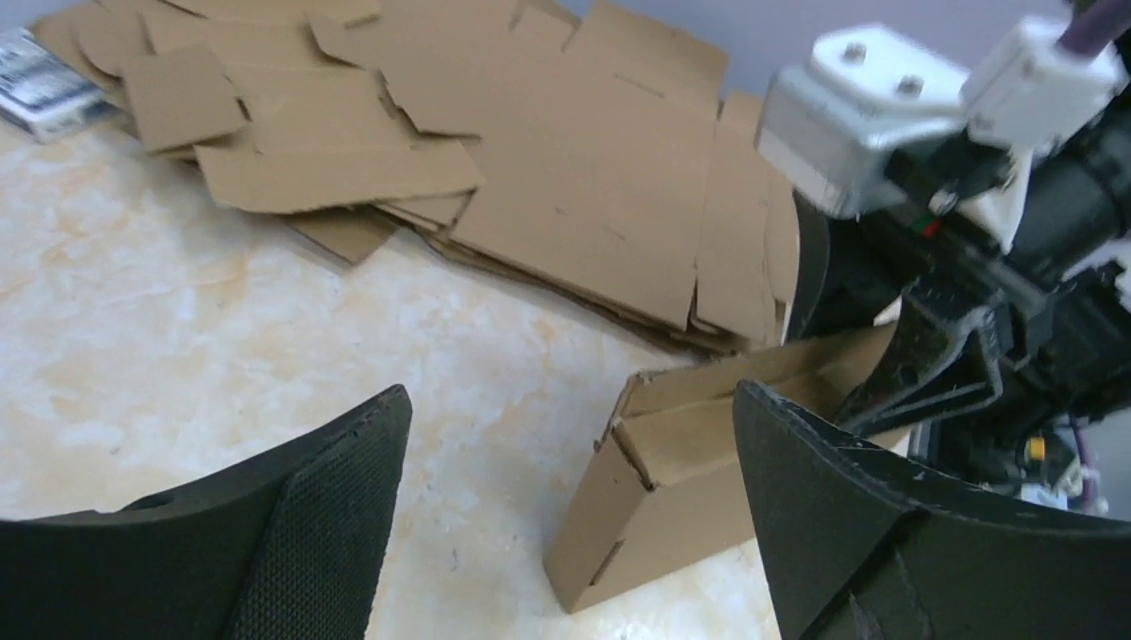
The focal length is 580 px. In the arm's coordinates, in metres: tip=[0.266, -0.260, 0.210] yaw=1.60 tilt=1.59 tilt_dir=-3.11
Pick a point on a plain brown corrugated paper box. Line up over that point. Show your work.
Plain brown corrugated paper box: at (658, 514)
Spot straight below the gripper: (477, 605)
Error right in the image: about 0.057 m
Error up in the image: about 0.010 m
Image right, in the arm's axes = (cos(yaw), sin(yaw)) = (cos(1.60), sin(1.60)) = (-0.029, 1.000)
Image up, in the arm's axes = (-sin(yaw), cos(yaw)) = (-1.000, -0.029)
Move = error right * image right + error up * image up = 0.057 * (-0.029, 1.000) + 0.010 * (-1.000, -0.029) = (-0.012, 0.057) m
Goal = tip + move = (0.266, -0.260) + (-0.012, 0.057) = (0.254, -0.203) m
Length of the move = sqrt((-0.012)^2 + 0.057^2) = 0.058 m
Lined up before the move (within 0.02 m)? 0.058 >= 0.02, so no
